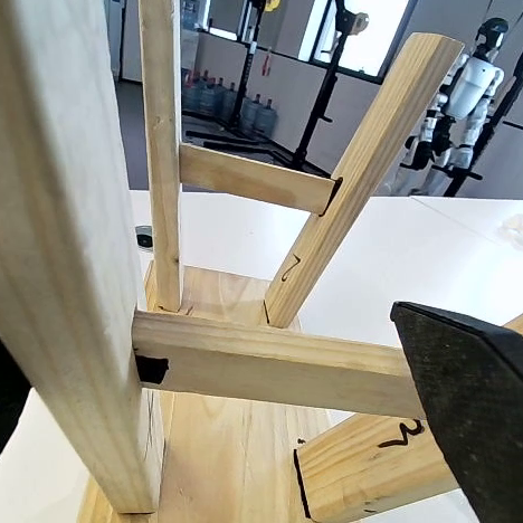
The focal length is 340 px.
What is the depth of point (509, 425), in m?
0.055
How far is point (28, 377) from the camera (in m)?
0.071
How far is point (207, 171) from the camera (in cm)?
21.4
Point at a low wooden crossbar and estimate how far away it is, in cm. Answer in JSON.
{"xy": [270, 362], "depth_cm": 8.5}
